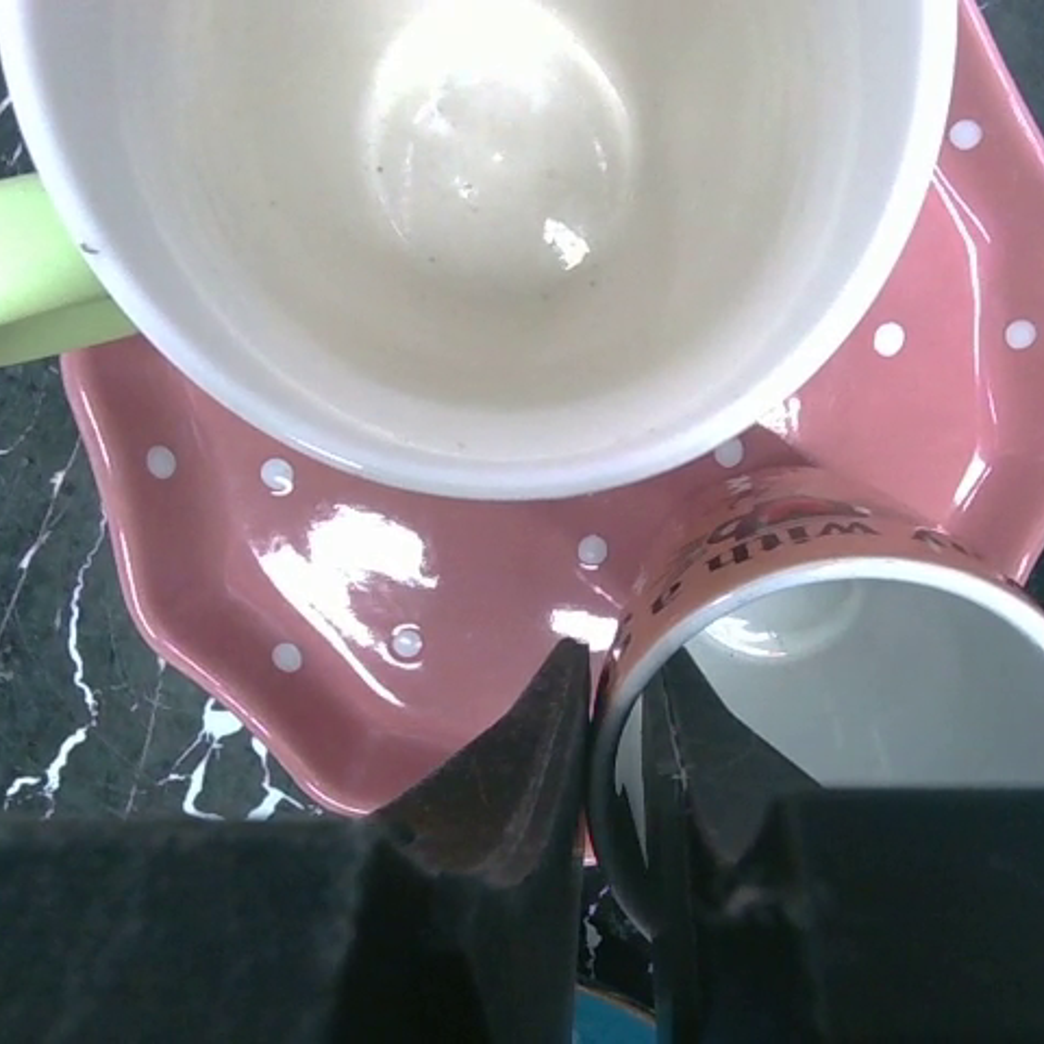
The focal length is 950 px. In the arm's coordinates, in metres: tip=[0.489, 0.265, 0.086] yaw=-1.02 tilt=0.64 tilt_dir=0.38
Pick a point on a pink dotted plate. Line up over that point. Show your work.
Pink dotted plate: at (362, 607)
Where the gripper would land: (557, 553)
Offset right in the picture: about -0.040 m
Offset up in the picture: about -0.010 m
Picture right, in the arm's axes = (cos(yaw), sin(yaw)) = (cos(-1.02), sin(-1.02)) = (0.523, -0.852)
Picture up, in the arm's axes = (-sin(yaw), cos(yaw)) = (0.852, 0.523)
Move = offset right * picture right + offset up * picture up = -0.040 * (0.523, -0.852) + (-0.010) * (0.852, 0.523) = (-0.029, 0.029) m
Target = tip + move = (0.489, 0.265) + (-0.029, 0.029) = (0.460, 0.294) m
Distance to move = sqrt((-0.029)^2 + 0.029^2) = 0.041 m
Lined up before moving (within 0.02 m)? 0.041 >= 0.02, so no
